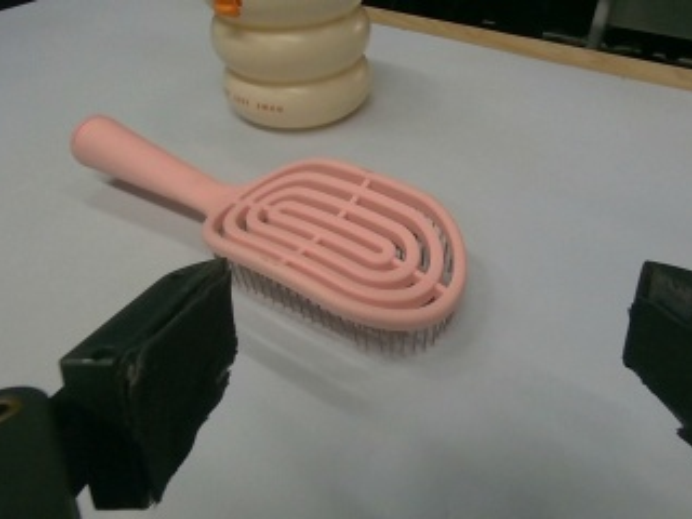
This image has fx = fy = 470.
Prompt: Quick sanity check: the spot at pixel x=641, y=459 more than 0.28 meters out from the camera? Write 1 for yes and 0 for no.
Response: 0

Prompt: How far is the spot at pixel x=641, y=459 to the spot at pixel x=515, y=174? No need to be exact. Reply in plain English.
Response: My estimate is 0.17 meters.

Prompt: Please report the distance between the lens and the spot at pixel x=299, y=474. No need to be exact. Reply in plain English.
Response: The depth is 0.16 meters.

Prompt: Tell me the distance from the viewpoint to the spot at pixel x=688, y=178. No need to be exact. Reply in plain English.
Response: Looks like 0.25 meters.

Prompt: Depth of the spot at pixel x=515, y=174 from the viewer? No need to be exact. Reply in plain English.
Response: Estimated at 0.27 meters.

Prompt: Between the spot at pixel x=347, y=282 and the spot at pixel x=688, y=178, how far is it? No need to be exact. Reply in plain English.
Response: roughly 0.21 meters

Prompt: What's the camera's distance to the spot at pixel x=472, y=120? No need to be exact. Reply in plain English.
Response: I'd say 0.31 meters.

